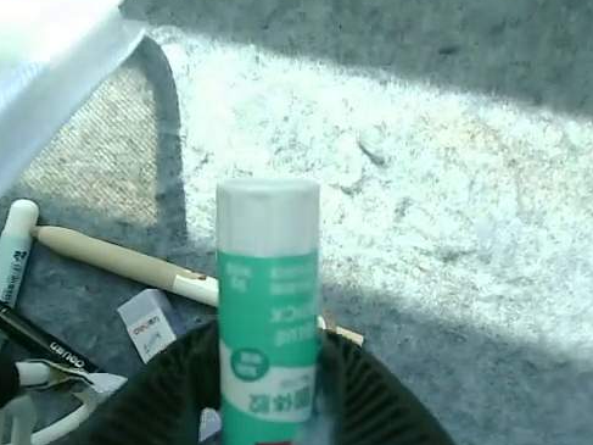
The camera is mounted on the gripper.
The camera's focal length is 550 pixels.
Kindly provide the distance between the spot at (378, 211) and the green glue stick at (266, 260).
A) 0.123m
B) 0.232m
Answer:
A
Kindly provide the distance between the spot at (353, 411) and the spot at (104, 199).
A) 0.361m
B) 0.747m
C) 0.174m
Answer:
C
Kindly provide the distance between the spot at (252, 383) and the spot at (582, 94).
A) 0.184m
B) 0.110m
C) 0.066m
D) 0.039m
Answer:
A
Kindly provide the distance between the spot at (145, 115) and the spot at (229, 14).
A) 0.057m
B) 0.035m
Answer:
A
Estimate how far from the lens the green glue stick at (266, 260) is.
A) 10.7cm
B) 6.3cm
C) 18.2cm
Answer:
A
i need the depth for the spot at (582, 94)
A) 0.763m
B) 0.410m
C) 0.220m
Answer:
C
